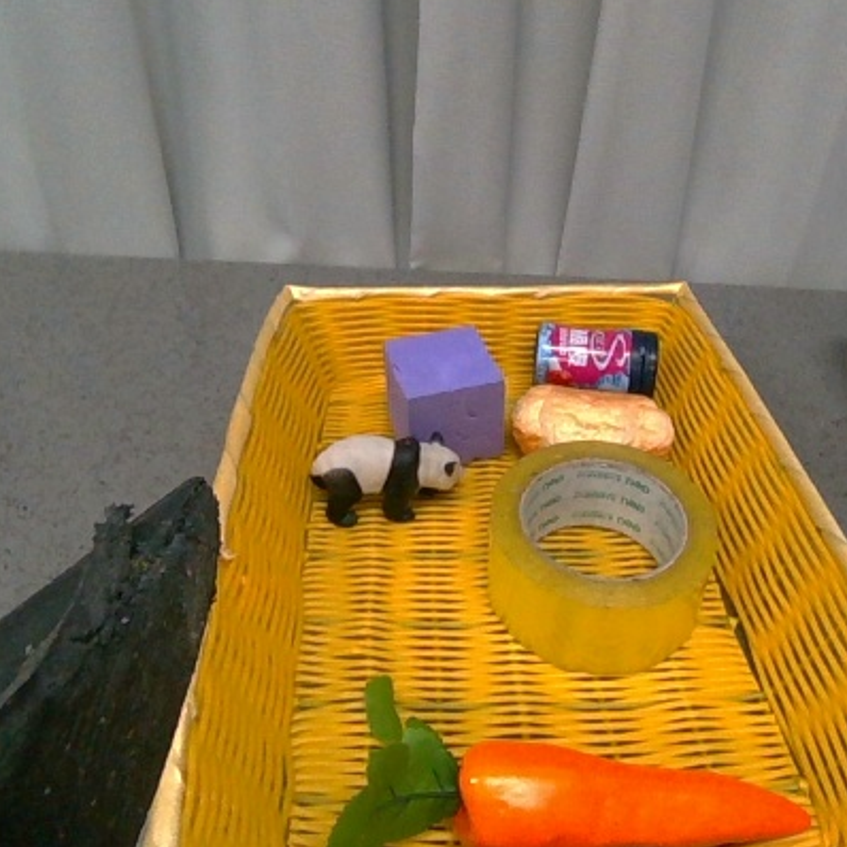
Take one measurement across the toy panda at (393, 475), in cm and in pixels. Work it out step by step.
Physical size: about 7.8 cm
Edges: (316, 484), (460, 469)
Apparent size = sqrt((460 - 316)^2 + (484 - 469)^2) = 145 px
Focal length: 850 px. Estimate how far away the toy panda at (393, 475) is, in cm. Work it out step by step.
Depth = focal length * physical size / apparent size = 850 * 7.8 / 145 = 45.7 cm
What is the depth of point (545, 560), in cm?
38.7
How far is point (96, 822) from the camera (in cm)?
7.5
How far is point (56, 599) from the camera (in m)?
0.075
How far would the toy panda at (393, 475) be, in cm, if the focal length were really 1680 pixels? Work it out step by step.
Depth = focal length * physical size / apparent size = 1680 * 7.8 / 145 = 90.4 cm
